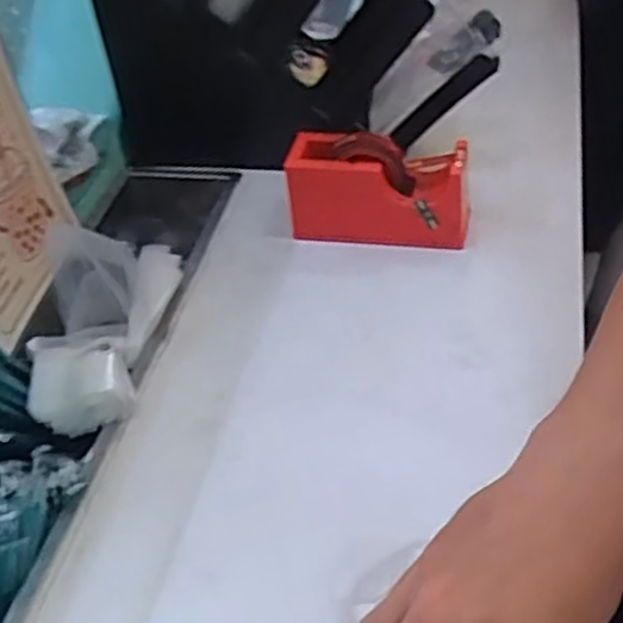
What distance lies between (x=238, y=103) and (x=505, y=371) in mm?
489

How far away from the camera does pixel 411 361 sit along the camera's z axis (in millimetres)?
787

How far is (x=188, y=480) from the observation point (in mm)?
711

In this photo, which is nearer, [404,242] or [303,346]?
[303,346]

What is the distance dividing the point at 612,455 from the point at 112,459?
54.3 centimetres

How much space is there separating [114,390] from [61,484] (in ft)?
0.334

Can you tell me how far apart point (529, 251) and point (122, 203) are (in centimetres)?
54.3

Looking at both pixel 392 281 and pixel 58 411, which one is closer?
pixel 58 411

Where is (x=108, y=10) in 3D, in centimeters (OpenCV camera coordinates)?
(-22.4, -33.8, 94.5)

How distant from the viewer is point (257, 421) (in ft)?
2.475

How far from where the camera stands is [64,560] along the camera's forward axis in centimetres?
66.2

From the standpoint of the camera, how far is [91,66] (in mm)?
1025

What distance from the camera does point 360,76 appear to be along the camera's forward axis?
3.160 feet

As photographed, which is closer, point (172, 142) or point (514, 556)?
point (514, 556)

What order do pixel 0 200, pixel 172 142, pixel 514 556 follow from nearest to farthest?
1. pixel 514 556
2. pixel 0 200
3. pixel 172 142

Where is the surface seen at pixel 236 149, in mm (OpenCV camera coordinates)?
(-93, -207, 1045)

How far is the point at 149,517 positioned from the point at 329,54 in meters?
0.622

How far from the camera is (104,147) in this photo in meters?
1.051

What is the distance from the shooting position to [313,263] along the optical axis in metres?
0.909

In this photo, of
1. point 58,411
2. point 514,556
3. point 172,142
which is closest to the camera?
point 514,556

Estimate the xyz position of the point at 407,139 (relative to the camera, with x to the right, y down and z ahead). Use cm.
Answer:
(12.5, -21.6, 99.8)

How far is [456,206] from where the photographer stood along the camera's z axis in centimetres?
86.8

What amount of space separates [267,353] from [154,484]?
0.584 ft
